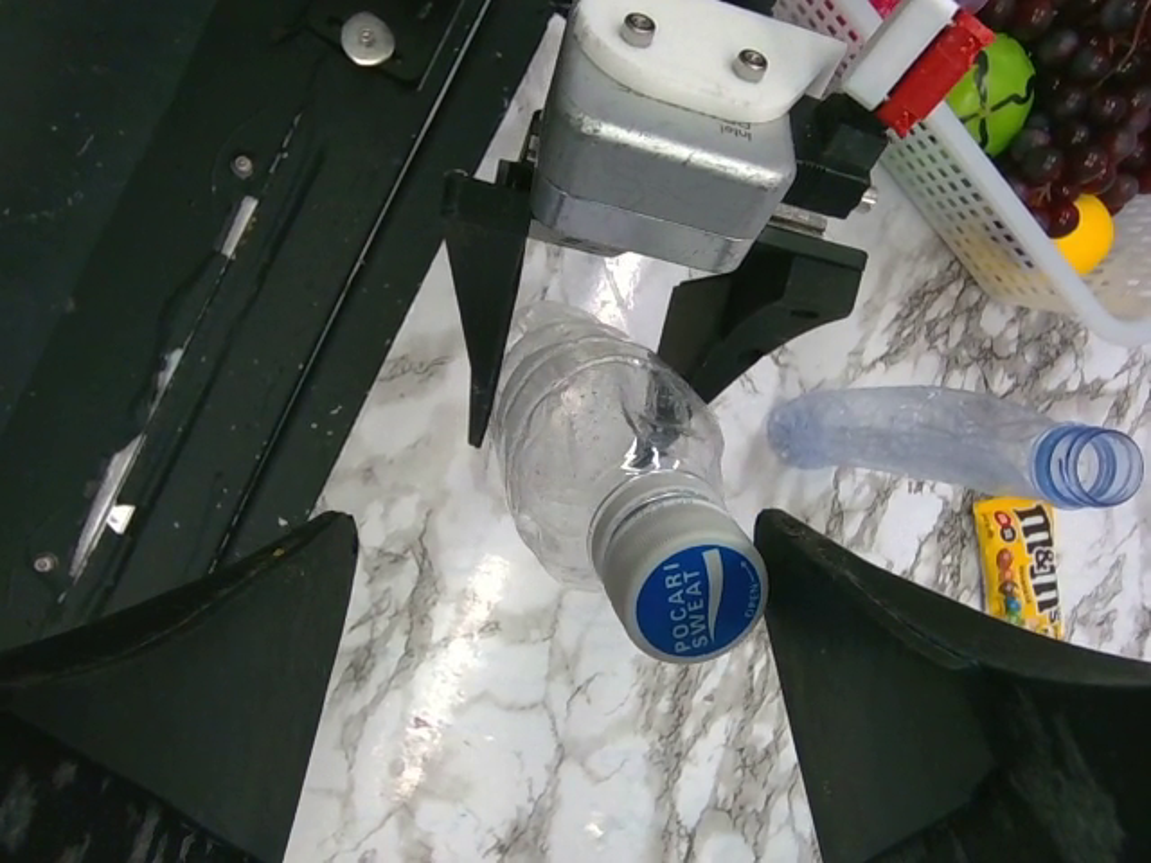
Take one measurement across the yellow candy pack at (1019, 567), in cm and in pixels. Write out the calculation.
Real size ≈ 4.9 cm
Endpoints: (982, 571), (1053, 565)
Size in pixels = √((1053 − 982)² + (571 − 565)²) = 71 px
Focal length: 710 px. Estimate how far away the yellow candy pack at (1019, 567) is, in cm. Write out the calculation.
Distance from the camera = focal length × real size ÷ size in pixels = 710 × 4.9 ÷ 71 = 49.0 cm
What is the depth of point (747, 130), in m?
0.12
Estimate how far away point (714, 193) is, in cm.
11.7
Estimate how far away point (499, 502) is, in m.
0.43
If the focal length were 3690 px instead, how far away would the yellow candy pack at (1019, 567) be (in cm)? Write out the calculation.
Distance from the camera = focal length × real size ÷ size in pixels = 3690 × 4.9 ÷ 71 = 254.7 cm
